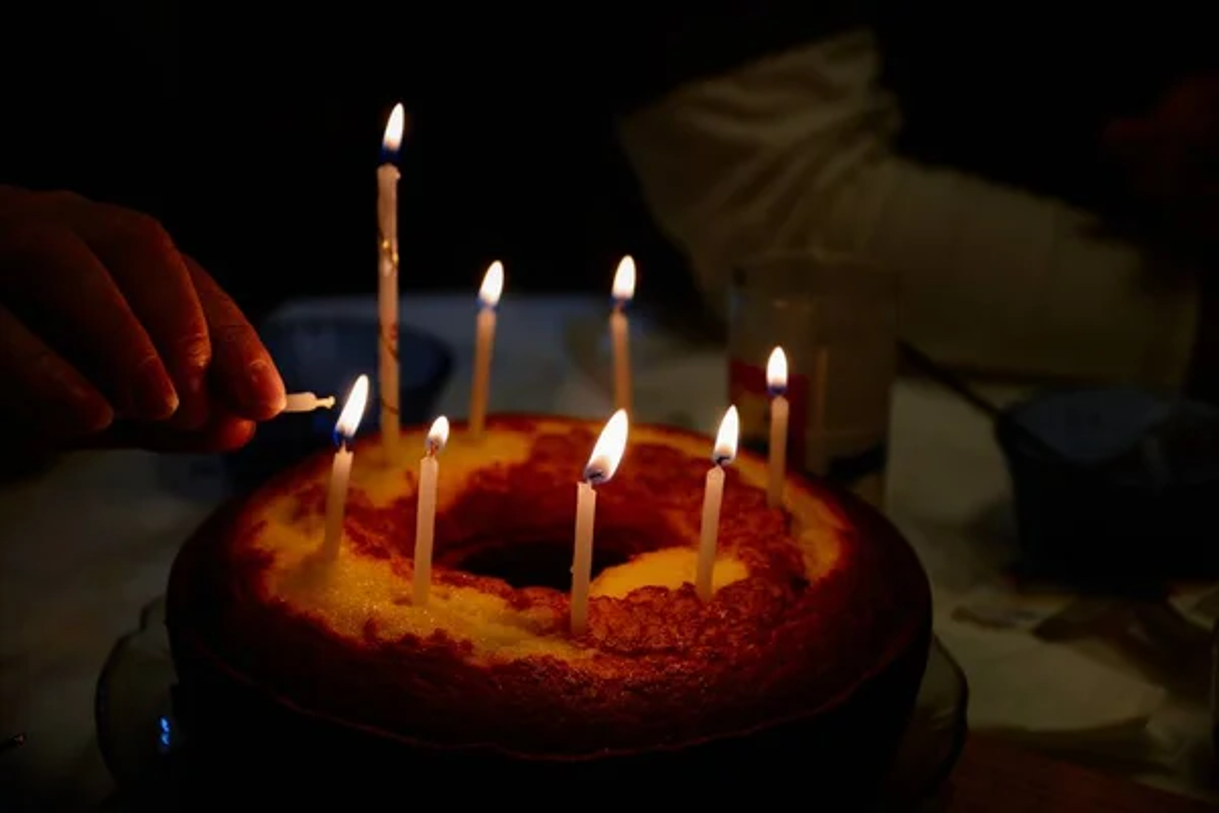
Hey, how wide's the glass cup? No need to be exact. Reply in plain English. Around 3 inches across.
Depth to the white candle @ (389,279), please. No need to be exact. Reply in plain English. That's 26 inches.
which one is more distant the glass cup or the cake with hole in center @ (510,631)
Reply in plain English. That's the glass cup.
